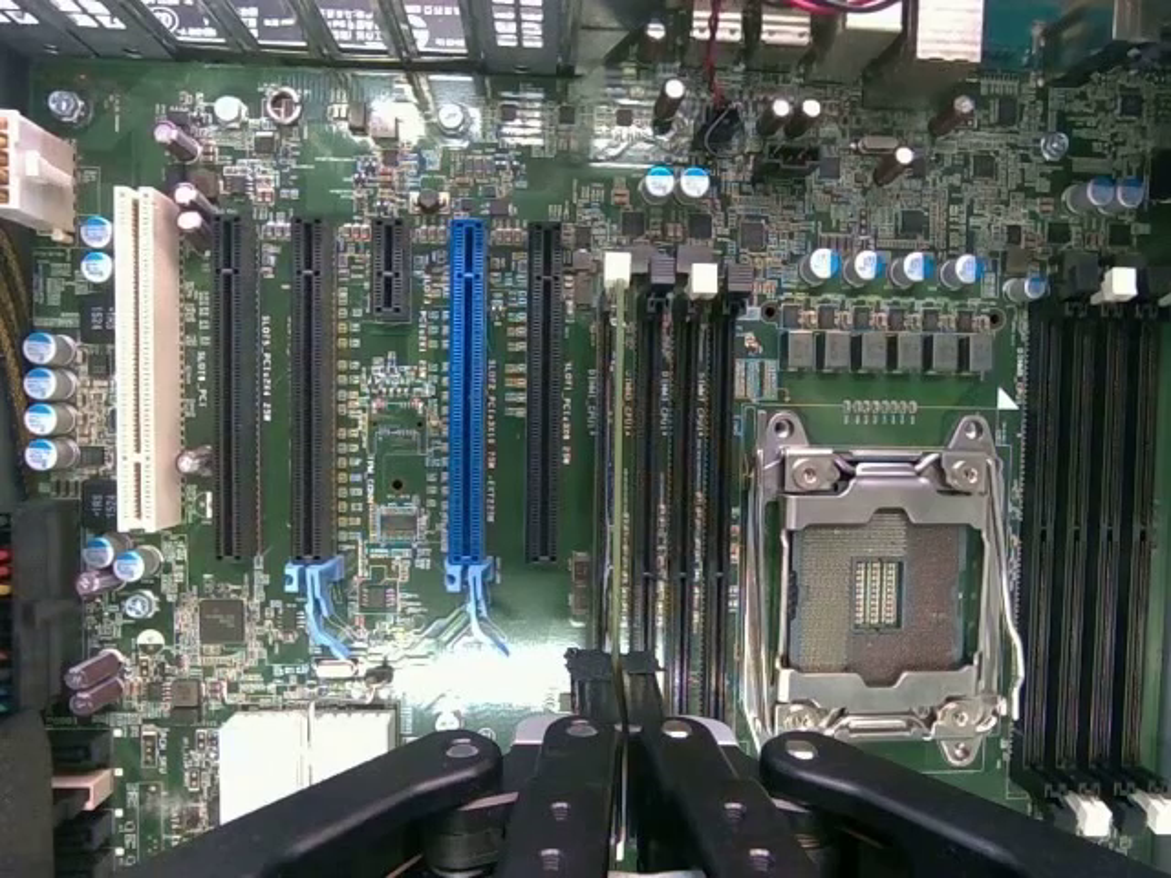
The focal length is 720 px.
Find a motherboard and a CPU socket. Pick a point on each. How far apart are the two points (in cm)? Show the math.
Motherboard: at (458, 383), depth: about 19.4 cm
CPU socket: at (891, 641), depth: about 20.6 cm
Difference in the image plane: about 14.3 cm
Depth difference = 20.6 - 19.4 = 1.2 cm
Total distance = sqrt(difference in the image plane^2 + depth difference^2) = sqrt(14.3^2 + 1.2^2) = 14.4 cm
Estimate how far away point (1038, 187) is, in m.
0.207
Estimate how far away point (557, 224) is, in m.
0.192
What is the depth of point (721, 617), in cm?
20.4
